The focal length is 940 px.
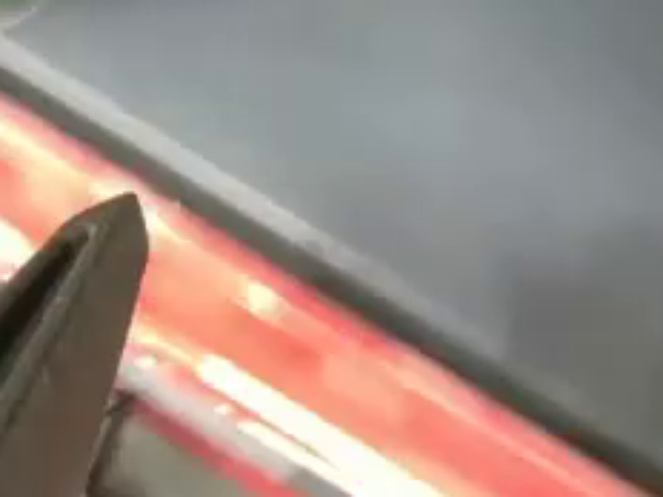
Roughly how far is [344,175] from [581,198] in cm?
5.3

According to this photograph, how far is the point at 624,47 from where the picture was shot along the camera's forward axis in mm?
220

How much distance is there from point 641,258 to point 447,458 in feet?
0.203

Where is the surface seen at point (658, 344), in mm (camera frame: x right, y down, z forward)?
(71, 21, 197)

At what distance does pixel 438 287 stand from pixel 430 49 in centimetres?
5.7

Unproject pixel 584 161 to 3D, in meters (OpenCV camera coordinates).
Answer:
(0.058, -0.020, 0.210)

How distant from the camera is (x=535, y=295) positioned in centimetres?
19.9

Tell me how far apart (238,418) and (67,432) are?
0.100 m

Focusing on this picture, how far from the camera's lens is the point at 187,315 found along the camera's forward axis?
0.657 ft

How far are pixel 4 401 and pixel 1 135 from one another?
0.439 ft

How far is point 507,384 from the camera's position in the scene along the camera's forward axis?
0.635 feet

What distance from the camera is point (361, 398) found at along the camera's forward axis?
0.195 meters

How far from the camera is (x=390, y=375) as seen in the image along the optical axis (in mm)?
196

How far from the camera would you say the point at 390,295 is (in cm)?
19.8

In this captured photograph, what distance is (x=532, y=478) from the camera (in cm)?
19.2

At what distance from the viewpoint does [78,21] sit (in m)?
0.216

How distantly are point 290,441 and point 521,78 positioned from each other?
0.097m

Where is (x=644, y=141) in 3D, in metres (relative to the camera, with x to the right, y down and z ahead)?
(0.073, -0.025, 0.212)
